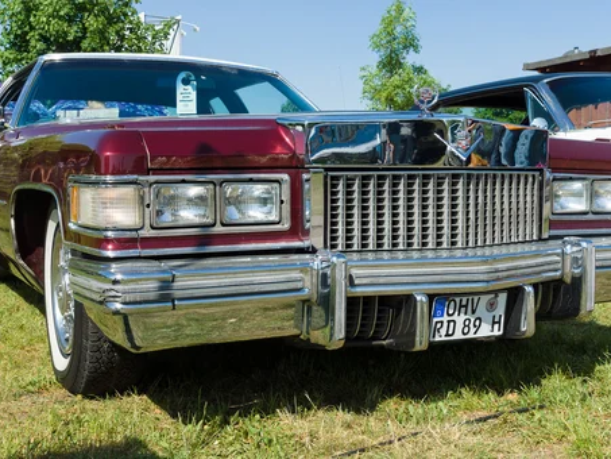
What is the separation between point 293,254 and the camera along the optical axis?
2578mm

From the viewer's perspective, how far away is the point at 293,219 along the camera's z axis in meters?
2.60

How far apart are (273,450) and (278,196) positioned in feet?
2.83

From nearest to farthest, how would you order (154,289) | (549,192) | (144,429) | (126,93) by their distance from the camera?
(154,289) → (144,429) → (549,192) → (126,93)

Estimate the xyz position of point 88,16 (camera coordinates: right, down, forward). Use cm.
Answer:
(-465, -455, 1576)

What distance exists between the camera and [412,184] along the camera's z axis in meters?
2.79

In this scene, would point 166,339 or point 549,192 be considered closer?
point 166,339

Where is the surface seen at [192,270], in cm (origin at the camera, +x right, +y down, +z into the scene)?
(-36, 13, 232)

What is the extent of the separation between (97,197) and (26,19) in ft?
49.8

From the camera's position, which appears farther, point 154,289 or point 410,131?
point 410,131

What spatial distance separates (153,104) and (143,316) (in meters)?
2.01

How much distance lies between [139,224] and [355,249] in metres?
0.78

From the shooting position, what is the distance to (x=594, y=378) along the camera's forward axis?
10.9 feet

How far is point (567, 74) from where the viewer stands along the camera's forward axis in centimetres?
585

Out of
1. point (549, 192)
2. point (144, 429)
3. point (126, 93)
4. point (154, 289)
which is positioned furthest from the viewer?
point (126, 93)

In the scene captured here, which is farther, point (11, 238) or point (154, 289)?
point (11, 238)

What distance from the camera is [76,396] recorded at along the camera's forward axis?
3059mm

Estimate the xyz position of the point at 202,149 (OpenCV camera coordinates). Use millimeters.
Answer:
(-342, -268, 2460)

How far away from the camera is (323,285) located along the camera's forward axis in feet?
8.06

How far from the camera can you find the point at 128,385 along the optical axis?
298cm

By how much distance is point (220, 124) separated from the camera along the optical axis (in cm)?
260

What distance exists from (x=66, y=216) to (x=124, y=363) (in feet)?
2.09

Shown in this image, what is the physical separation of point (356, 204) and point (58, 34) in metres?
14.7
